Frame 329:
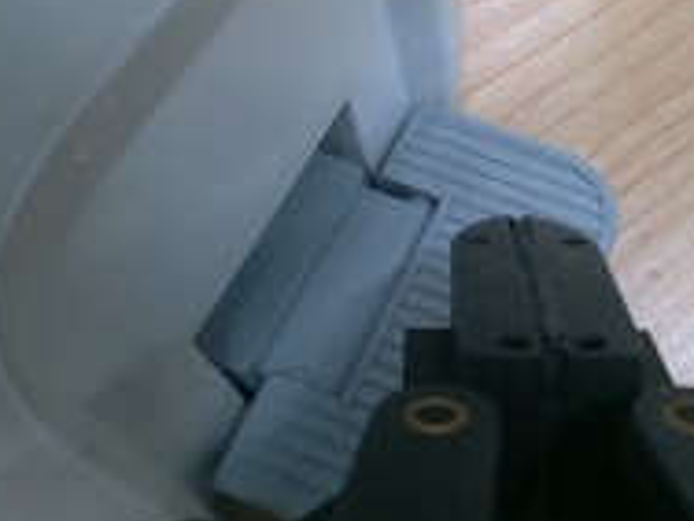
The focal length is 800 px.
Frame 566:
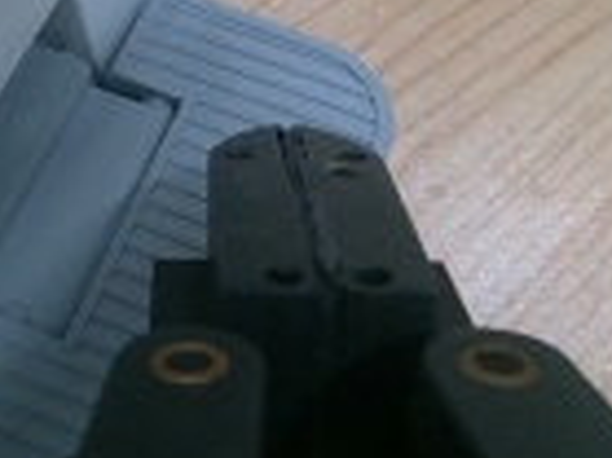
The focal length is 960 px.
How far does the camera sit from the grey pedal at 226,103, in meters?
0.126 m
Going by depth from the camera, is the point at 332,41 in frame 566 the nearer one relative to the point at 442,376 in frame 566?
no
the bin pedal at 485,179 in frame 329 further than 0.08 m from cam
yes
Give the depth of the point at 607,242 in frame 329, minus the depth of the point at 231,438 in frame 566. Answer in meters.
0.060 m
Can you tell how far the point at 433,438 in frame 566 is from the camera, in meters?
0.069 m
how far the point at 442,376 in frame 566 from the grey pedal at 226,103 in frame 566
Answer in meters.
0.065 m
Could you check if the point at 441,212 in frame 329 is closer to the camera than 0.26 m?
yes
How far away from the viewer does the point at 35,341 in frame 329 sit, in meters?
0.067 m
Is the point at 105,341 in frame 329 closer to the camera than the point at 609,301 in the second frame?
yes
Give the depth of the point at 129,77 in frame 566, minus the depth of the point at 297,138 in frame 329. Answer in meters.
0.023 m
